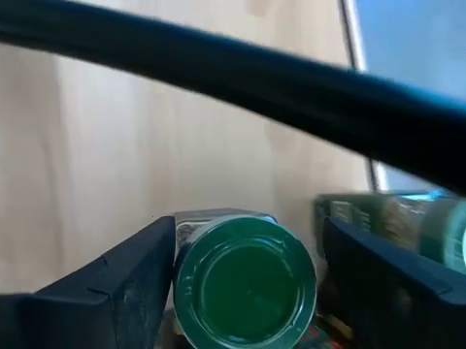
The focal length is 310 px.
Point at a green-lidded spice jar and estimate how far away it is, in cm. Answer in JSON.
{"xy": [449, 228], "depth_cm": 11.4}
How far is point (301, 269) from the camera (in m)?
0.094
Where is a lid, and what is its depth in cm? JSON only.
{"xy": [245, 280], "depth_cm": 9.0}
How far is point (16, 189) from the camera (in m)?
0.223
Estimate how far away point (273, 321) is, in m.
0.091
